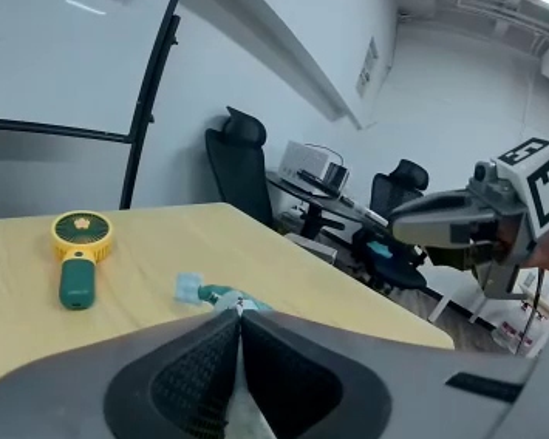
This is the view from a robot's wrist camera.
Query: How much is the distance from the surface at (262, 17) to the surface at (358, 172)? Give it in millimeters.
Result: 2340
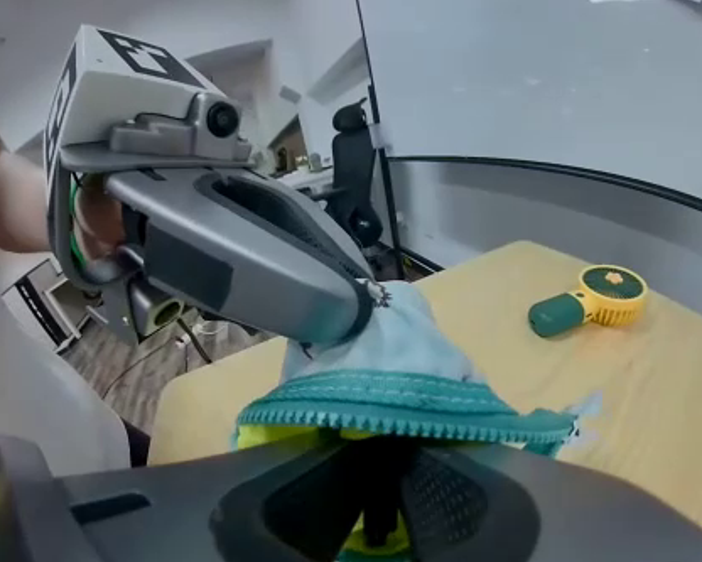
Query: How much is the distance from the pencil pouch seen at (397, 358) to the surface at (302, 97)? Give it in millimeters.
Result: 2783
